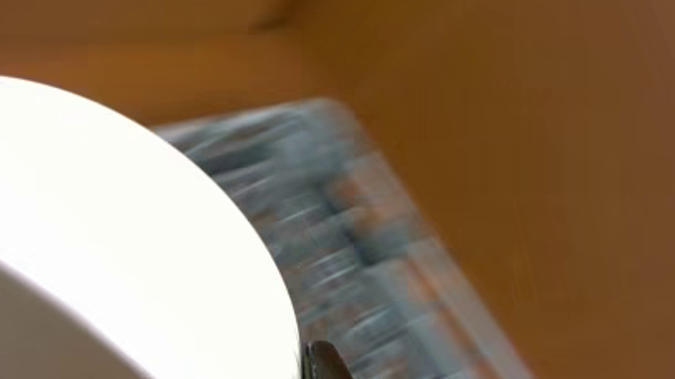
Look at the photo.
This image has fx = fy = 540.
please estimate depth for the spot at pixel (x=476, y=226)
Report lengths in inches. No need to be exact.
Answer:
26 in, roughly.
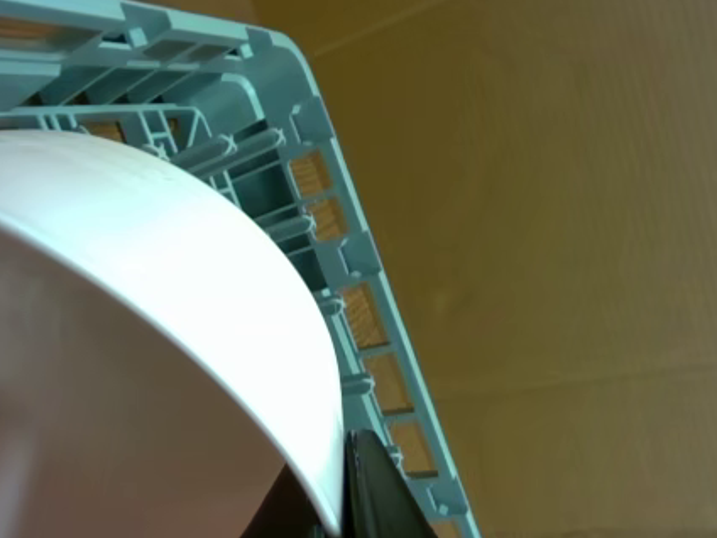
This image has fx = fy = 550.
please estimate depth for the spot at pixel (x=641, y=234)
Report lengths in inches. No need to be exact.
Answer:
19 in, roughly.
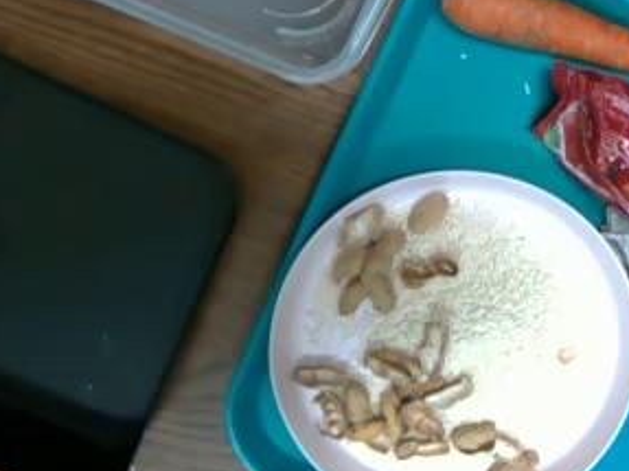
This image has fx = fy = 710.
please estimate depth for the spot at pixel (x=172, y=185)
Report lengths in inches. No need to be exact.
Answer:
15 in, roughly.
